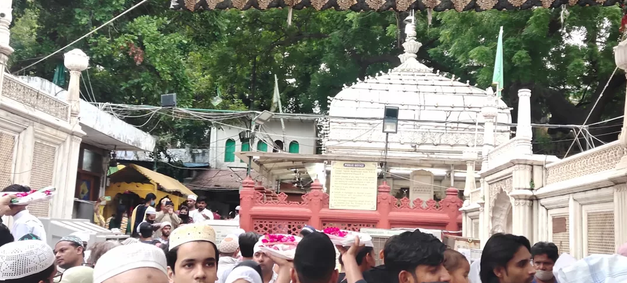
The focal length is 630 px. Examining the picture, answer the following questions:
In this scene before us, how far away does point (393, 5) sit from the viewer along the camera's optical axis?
574 centimetres

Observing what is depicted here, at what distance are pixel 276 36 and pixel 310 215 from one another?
1642 centimetres

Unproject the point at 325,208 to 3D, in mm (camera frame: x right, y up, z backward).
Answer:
(327, -1794, -16806)

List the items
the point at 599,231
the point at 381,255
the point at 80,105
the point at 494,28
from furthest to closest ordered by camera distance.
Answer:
1. the point at 494,28
2. the point at 80,105
3. the point at 599,231
4. the point at 381,255

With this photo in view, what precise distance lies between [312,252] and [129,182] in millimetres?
23000

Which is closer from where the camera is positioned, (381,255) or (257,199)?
(381,255)

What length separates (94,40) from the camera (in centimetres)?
1934

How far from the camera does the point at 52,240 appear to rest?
10065 millimetres

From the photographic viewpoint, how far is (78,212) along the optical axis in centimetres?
1778

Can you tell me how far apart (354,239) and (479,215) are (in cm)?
1120

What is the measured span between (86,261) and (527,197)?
7214mm

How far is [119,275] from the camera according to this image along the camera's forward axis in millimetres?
2191

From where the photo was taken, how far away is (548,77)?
20.4 metres

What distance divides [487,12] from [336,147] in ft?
22.0

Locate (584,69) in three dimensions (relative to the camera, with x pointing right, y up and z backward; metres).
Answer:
(8.55, 2.28, -19.39)

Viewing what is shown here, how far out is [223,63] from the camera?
30791 millimetres

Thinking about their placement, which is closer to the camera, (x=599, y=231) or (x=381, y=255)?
(x=381, y=255)

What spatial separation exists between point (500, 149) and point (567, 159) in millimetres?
3335

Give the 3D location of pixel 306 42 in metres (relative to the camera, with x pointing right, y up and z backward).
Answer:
(-0.36, 5.04, -32.00)

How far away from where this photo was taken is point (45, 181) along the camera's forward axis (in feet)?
45.8

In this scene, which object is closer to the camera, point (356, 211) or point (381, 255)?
point (381, 255)

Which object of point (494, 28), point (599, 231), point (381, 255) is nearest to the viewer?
point (381, 255)

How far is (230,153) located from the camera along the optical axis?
3263cm
